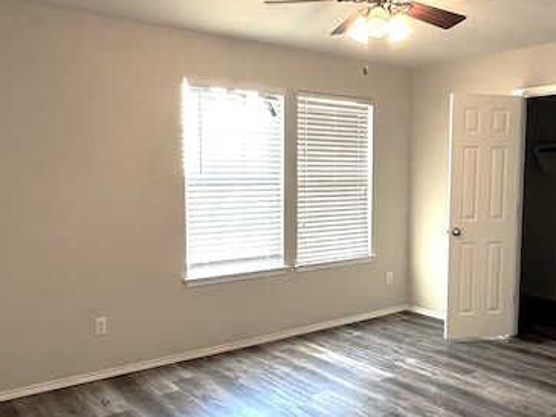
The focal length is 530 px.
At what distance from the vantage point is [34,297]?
3667mm

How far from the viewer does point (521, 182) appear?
15.3 feet

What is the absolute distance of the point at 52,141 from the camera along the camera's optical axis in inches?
145

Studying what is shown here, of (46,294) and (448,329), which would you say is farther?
(448,329)

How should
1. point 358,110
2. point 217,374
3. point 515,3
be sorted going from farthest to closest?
point 358,110, point 217,374, point 515,3

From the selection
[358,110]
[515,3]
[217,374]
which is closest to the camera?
[515,3]

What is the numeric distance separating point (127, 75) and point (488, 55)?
3.14 m

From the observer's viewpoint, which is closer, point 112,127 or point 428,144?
point 112,127

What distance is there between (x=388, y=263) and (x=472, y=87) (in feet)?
6.32

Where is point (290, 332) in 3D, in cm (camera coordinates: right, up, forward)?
(12, -113, 481)

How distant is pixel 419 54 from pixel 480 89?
2.19 ft

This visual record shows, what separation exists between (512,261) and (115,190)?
11.2 ft

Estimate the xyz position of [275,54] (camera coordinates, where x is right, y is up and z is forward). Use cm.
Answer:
(-1, 131, 460)

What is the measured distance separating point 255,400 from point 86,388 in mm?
1202

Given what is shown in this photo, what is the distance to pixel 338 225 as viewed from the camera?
16.7ft

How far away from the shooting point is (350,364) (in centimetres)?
405

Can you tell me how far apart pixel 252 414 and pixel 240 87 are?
100 inches

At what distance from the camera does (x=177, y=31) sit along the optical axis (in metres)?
4.13

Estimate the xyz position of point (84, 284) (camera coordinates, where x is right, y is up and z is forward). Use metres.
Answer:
(-1.35, -0.54, 3.85)

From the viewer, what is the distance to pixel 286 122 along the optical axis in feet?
15.3

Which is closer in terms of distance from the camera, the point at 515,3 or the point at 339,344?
the point at 515,3

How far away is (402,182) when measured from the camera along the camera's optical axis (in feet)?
18.1

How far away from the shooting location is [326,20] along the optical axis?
12.4ft
